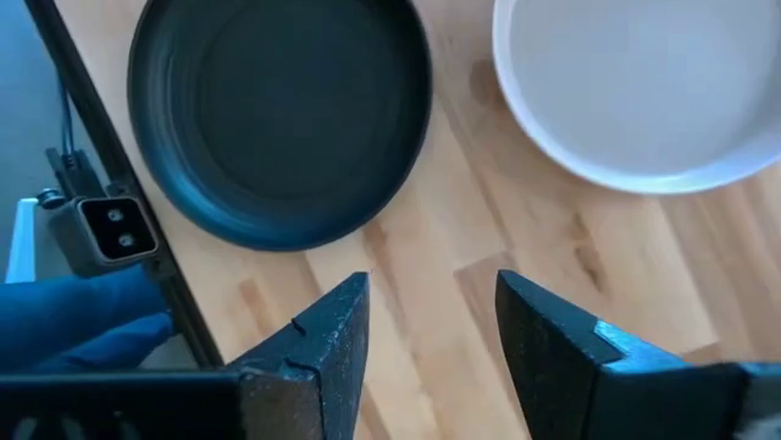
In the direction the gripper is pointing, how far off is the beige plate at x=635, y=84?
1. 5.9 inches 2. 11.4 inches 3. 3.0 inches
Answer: 1.
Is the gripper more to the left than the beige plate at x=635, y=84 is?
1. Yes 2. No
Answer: 1.
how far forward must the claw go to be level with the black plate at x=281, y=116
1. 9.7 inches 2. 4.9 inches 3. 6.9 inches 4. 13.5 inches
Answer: 3.
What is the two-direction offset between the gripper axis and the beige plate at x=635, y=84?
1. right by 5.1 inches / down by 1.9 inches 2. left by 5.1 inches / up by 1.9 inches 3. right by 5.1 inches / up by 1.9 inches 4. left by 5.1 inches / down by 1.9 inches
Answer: 3.
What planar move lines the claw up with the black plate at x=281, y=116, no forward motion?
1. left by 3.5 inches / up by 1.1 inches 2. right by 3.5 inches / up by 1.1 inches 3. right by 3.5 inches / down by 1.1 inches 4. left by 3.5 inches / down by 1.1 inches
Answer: 1.
